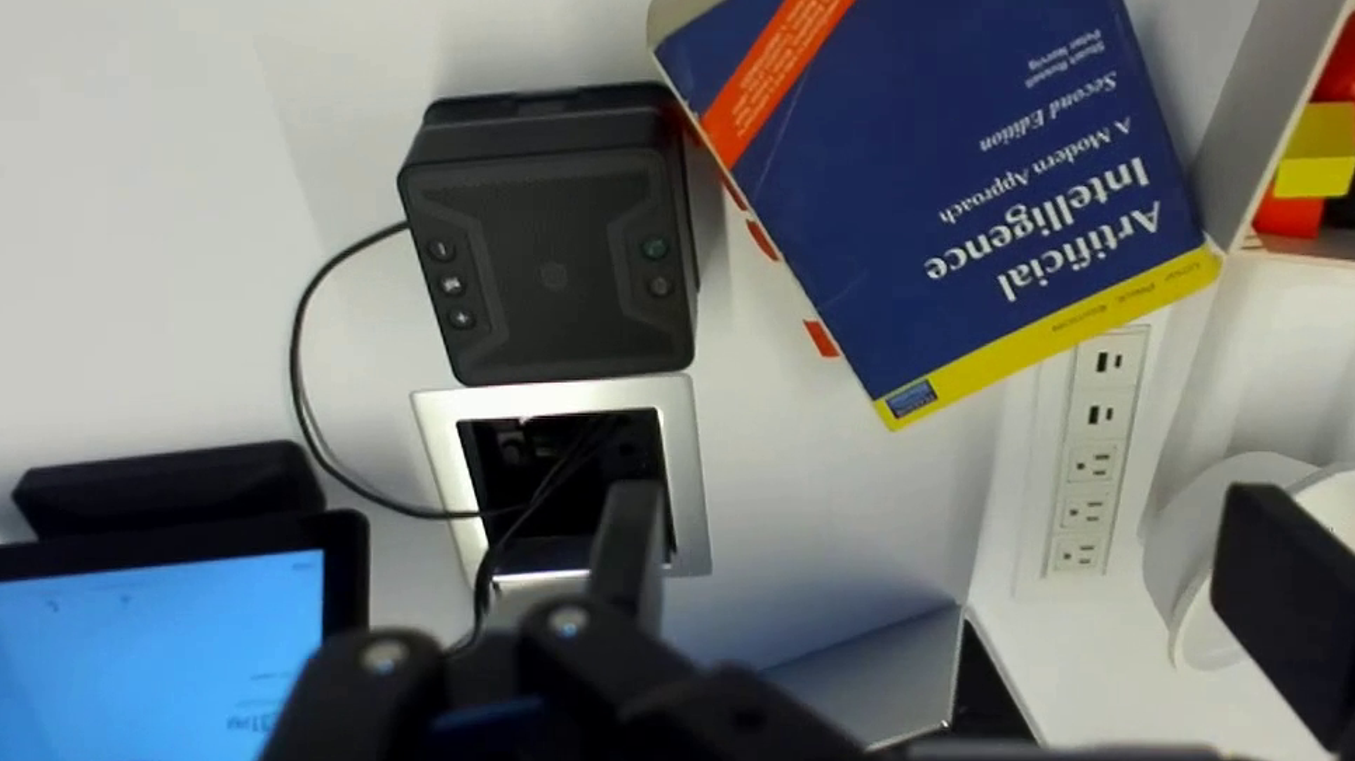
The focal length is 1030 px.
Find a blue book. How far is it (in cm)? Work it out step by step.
Position in the image: (930, 149)
Endpoints: (750, 215), (1135, 38)
Size in the image = √((1135 − 750)² + (215 − 38)²) = 424 px
True size ≈ 18.4 cm
Distance = focal length × true size ÷ size in the image = 1030 × 18.4 ÷ 424 = 44.7 cm
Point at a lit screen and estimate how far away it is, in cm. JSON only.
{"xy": [118, 695], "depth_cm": 54.0}
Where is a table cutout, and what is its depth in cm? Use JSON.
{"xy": [686, 478], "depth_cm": 63.4}
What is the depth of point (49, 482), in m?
0.594
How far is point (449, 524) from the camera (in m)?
0.650
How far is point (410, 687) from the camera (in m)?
0.102
